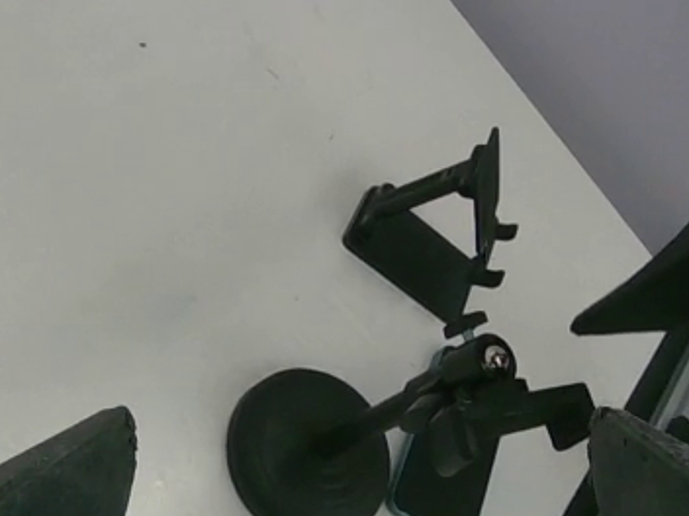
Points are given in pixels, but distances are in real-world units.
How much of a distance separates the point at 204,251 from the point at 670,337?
1.674 ft

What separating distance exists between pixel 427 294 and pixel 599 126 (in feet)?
1.244

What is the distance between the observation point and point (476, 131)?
2.458 feet

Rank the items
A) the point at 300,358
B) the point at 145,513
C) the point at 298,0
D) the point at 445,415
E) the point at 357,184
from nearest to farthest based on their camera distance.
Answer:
the point at 445,415, the point at 145,513, the point at 300,358, the point at 357,184, the point at 298,0

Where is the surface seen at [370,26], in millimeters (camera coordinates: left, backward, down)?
(-25, -732, -212)

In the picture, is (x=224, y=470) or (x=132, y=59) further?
(x=132, y=59)

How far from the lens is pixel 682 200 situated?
2.753 feet

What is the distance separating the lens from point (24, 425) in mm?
399

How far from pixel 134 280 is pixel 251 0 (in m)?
0.295

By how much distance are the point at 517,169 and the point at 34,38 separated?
1.456ft

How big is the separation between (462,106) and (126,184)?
0.371 m

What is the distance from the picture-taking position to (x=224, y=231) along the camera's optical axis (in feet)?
1.737

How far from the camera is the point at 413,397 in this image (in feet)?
1.243

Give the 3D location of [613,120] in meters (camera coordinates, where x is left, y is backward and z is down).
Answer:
(-0.294, -0.845, -0.149)

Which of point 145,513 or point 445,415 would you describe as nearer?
point 445,415

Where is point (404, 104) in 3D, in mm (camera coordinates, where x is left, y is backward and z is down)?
(-54, -706, -136)

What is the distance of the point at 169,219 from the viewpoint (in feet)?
1.673

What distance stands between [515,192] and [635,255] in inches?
6.59

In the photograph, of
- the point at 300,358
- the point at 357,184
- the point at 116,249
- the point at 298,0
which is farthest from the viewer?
the point at 298,0

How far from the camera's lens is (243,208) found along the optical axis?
54.8cm

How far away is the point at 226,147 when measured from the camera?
56.7 cm

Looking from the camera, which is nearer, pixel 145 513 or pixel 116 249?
pixel 145 513

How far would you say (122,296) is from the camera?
465 millimetres
